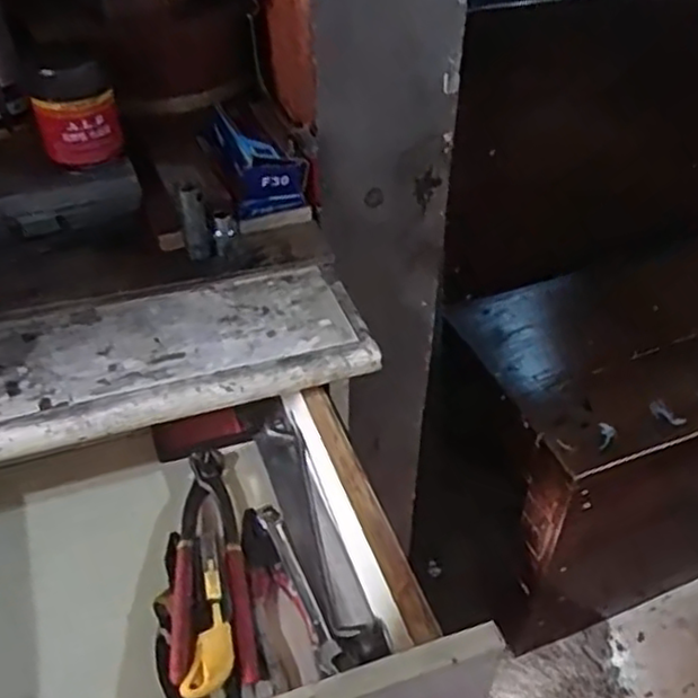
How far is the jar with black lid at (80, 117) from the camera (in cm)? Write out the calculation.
Endpoints: (57, 51), (89, 168)
True size ≈ 10.9 cm
Size in the image = √((89 - 57)² + (168 - 51)²) = 121 px
Focal length ≈ 760 px
Depth = focal length × true size / size in the image = 760 × 10.9 / 121 = 68.5 cm
